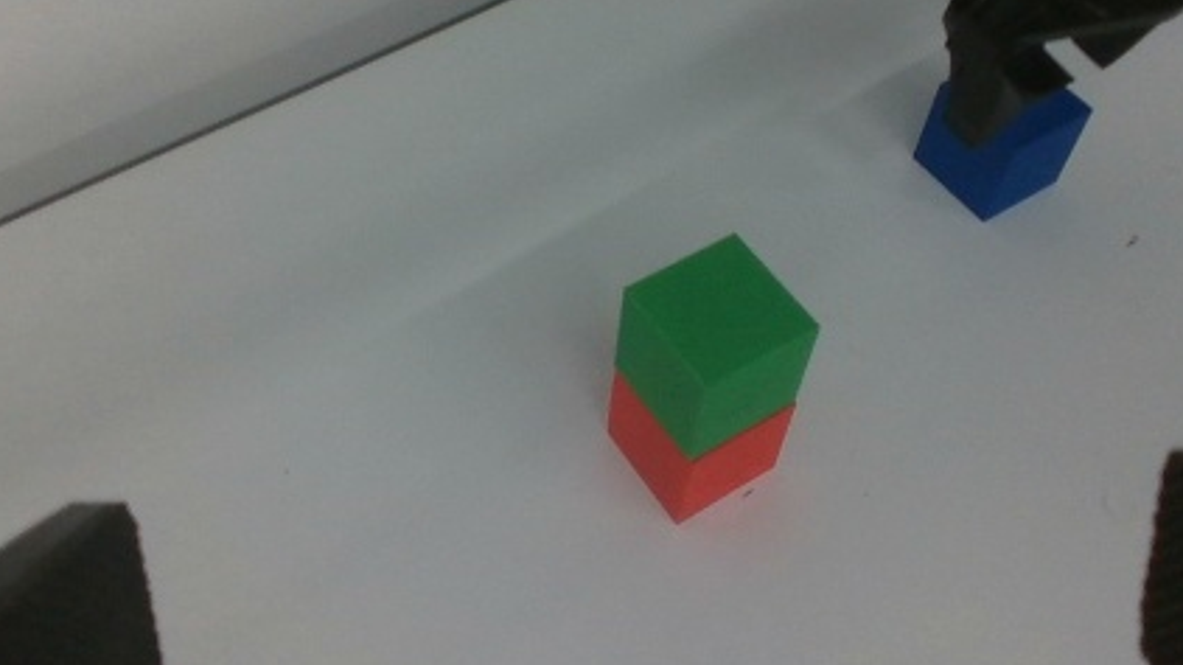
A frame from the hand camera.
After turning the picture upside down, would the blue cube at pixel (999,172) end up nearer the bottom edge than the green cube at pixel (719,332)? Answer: yes
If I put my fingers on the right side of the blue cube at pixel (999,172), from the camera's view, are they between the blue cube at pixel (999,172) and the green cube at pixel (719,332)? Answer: no
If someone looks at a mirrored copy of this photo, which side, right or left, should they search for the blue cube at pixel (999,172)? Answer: left
